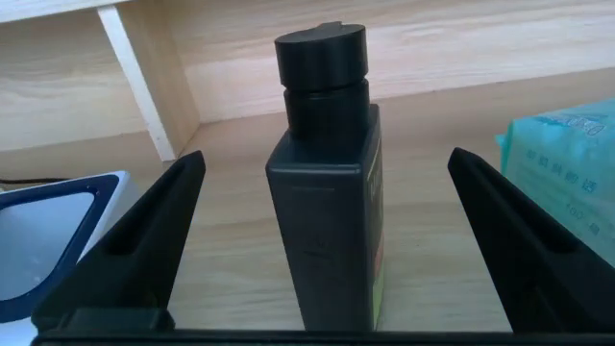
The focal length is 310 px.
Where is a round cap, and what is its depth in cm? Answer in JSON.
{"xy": [321, 52], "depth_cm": 9.5}
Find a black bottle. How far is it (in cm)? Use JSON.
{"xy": [325, 160], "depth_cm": 10.4}
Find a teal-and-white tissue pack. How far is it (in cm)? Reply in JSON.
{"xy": [555, 143], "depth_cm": 17.7}
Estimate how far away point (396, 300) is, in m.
0.179
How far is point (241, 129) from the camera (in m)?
0.401
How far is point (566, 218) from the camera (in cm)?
17.3
